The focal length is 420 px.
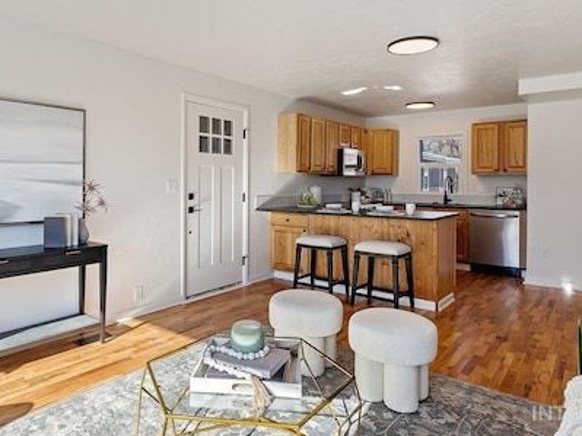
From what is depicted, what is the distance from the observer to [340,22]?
9.90 feet

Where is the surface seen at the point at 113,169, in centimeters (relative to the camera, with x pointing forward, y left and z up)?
(352, 157, 43)

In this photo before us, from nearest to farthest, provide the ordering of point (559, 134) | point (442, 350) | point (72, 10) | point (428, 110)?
point (72, 10) < point (442, 350) < point (559, 134) < point (428, 110)

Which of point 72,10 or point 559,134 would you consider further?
point 559,134

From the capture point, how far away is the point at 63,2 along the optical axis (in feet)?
8.17

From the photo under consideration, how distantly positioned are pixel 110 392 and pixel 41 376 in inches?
21.8

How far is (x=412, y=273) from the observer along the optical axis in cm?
437

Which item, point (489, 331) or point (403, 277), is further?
point (403, 277)

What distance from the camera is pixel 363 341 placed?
8.06ft

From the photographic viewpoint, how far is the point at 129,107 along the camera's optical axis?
360 cm

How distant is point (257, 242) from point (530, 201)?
3.42 meters

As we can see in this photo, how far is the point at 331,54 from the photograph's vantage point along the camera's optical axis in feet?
12.5

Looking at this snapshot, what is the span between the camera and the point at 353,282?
441 centimetres

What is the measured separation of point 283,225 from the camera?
213 inches

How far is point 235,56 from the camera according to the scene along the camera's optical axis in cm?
377

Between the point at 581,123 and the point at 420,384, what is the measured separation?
424 centimetres

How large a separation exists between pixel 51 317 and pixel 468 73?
4.60 metres

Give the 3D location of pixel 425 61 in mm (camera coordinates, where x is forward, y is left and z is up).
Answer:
(4094, -1268, 1512)

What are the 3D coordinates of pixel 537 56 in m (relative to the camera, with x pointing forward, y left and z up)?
(3.99, -2.22, 1.49)

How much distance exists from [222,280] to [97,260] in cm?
193

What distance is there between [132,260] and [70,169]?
1.02 meters

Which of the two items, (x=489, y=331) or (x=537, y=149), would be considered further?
(x=537, y=149)

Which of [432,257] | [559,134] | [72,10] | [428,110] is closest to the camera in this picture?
[72,10]
